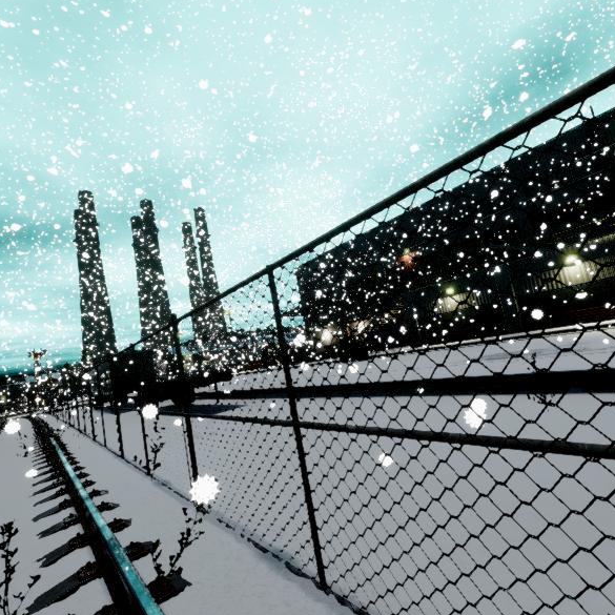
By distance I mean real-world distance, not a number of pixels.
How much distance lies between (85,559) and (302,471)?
2.28m

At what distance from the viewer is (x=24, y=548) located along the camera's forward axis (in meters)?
3.33

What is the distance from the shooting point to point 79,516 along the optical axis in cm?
377

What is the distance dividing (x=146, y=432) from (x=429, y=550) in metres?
10.4

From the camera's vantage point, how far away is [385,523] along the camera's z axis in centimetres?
269

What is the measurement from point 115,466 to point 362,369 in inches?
602

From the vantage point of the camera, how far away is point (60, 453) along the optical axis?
717 centimetres

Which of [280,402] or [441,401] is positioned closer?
[441,401]

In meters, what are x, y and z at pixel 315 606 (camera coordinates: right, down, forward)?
(0.05, 1.70, 1.87)

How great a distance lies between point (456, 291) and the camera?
2638 cm

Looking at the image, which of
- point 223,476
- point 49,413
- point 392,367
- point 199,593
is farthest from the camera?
point 49,413

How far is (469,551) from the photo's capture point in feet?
7.13

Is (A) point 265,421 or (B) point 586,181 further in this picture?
(B) point 586,181

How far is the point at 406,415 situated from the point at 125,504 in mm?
5653

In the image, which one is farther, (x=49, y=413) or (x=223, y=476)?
(x=49, y=413)

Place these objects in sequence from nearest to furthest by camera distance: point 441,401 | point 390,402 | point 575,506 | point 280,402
point 575,506 → point 441,401 → point 390,402 → point 280,402

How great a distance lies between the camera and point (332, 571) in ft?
7.13

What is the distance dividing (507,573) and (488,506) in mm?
1471

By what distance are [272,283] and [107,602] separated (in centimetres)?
238

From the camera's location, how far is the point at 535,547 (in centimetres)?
213

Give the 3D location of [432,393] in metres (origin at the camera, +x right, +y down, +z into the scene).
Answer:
(3.62, 2.51, 9.54)

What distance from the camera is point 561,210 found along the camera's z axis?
27351 mm

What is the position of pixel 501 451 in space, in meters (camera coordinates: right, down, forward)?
(2.69, 2.00, 4.52)
